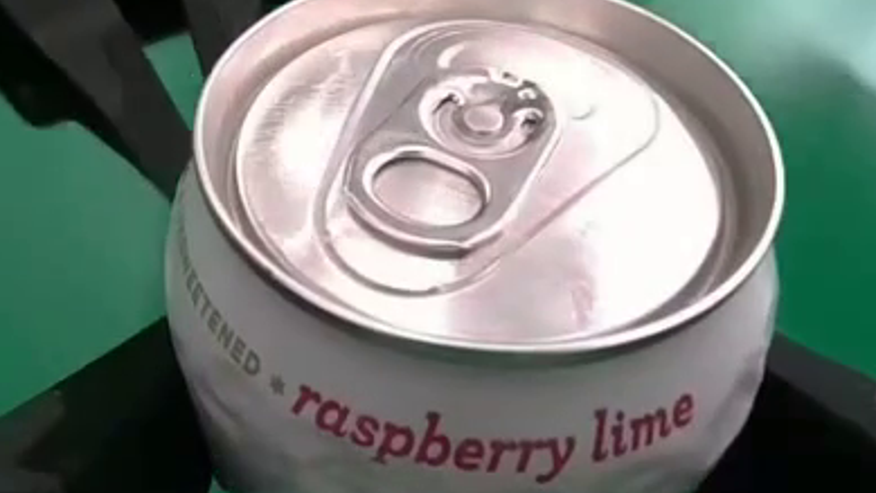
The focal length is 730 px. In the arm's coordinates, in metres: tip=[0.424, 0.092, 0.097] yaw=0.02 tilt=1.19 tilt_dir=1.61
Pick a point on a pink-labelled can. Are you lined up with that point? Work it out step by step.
Pink-labelled can: pixel (474, 278)
Where the gripper would land if it went straight down: (459, 331)
Offset right in the image ≈ -0.001 m
Offset up in the image ≈ -0.025 m, ignoring height (the point only appears above the landing spot because of the viewpoint)
Image right, in the arm's axes = (cos(yaw), sin(yaw)) = (cos(0.02), sin(0.02)) = (1.000, 0.020)
Image up, in the arm's axes = (-sin(yaw), cos(yaw)) = (-0.020, 1.000)
Move = offset right × image right + offset up × image up = -0.001 × (1.000, 0.020) + (-0.025) × (-0.020, 1.000) = (-0.001, -0.025) m
New position = tip + move = (0.424, 0.092) + (-0.001, -0.025) = (0.423, 0.067) m
Distance to move = √((-0.001)² + (-0.025)²) = 0.025 m
Lined up (within 0.02 m)? 0.025 ≥ 0.02, so no
